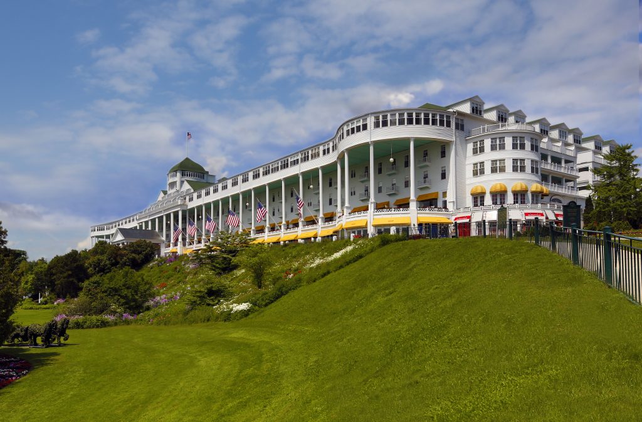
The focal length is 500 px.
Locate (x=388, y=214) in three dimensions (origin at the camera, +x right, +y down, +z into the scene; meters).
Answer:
(6.96, 0.39, 51.47)

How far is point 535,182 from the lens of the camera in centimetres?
5228

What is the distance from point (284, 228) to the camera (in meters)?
73.5

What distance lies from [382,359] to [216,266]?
40.7 m

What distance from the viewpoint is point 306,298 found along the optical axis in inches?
1070

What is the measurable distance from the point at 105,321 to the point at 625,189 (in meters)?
49.9

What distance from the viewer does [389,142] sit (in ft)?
180

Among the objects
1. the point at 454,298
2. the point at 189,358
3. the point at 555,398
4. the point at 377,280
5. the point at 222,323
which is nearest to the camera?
the point at 555,398

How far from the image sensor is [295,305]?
88.0 feet

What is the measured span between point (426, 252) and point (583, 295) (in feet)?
47.0

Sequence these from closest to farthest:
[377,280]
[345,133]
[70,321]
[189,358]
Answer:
[189,358] → [377,280] → [70,321] → [345,133]

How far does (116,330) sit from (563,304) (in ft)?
99.7

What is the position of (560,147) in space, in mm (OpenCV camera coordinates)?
(34339, -9157, 71375)

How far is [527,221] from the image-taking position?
2700cm

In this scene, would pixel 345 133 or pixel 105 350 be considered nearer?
pixel 105 350

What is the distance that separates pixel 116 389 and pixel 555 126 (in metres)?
73.9

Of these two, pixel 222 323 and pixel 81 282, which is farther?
pixel 81 282

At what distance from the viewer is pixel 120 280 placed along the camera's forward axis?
44.2 metres

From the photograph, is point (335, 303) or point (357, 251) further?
point (357, 251)

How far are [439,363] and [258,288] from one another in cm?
2874

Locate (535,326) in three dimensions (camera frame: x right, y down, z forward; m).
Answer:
(4.80, 2.58, 11.16)

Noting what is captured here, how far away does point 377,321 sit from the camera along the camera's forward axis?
1686 centimetres

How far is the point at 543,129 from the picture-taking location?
7200cm
